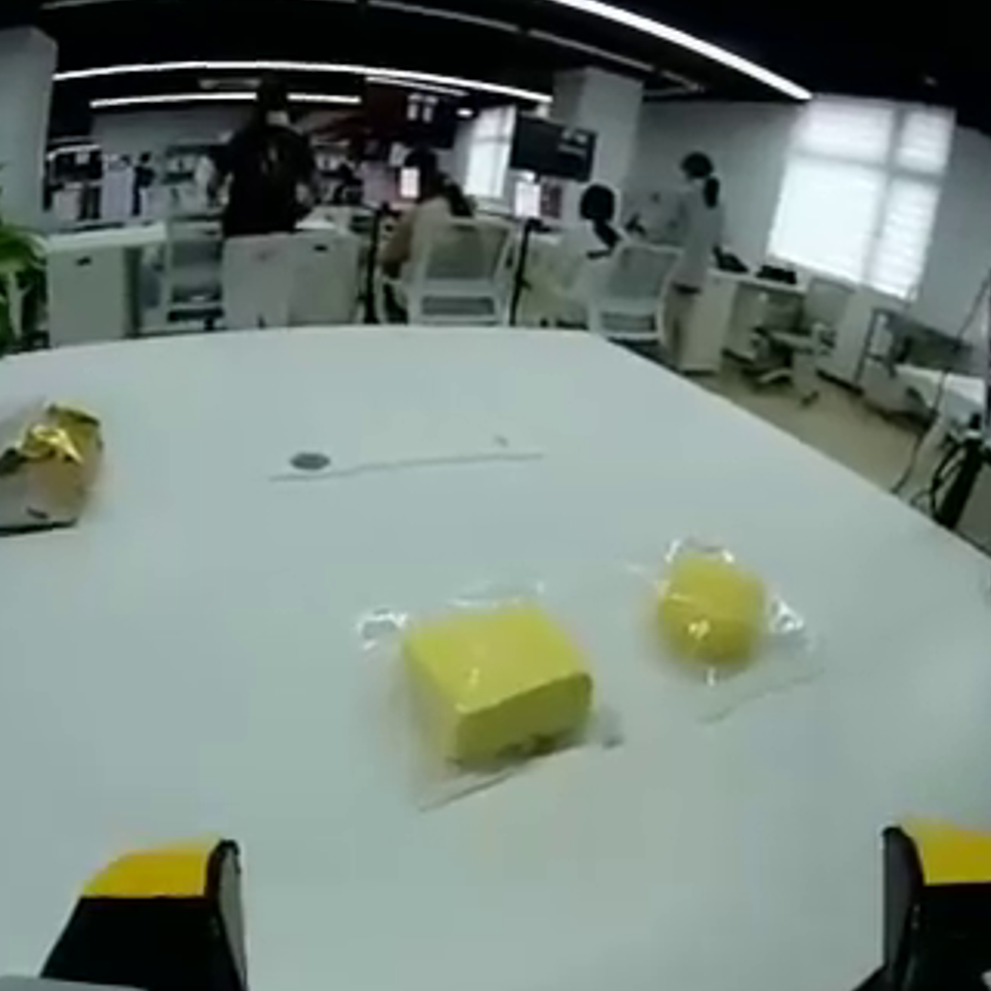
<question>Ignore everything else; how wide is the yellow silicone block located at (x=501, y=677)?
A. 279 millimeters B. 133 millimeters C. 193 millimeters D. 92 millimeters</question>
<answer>D.</answer>
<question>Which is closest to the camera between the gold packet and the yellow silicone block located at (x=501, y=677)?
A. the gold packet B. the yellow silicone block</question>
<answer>B.</answer>
